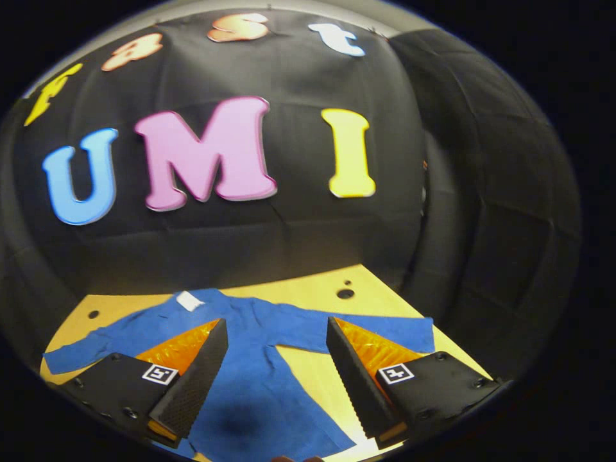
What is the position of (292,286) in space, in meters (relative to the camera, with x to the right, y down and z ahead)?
(-0.043, 0.193, 0.610)

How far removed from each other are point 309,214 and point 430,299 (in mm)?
743

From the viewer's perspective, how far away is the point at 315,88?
0.49 meters

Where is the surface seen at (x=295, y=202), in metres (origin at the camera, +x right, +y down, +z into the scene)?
(-0.032, -0.088, 0.550)

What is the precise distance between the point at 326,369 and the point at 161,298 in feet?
1.82

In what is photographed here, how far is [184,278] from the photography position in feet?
1.74

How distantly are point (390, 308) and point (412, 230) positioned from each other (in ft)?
1.44

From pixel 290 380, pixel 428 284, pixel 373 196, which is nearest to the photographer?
pixel 290 380

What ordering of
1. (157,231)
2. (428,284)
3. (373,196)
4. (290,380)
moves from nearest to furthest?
(290,380) → (157,231) → (373,196) → (428,284)

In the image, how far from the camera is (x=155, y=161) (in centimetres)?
38.4

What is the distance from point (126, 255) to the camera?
1.412 feet

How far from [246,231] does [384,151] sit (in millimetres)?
543

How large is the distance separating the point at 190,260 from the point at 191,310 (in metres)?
0.17

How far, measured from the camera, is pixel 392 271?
2.700ft

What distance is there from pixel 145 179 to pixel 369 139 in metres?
0.68

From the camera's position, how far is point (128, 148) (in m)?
0.34

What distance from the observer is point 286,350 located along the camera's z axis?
14.04 inches

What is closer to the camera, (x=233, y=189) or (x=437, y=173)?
(x=233, y=189)

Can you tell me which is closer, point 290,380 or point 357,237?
point 290,380

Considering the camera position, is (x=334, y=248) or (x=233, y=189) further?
(x=334, y=248)

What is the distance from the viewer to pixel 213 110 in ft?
1.31

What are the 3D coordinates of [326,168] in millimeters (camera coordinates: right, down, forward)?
(59, -200, 560)

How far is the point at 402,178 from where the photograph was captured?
684mm
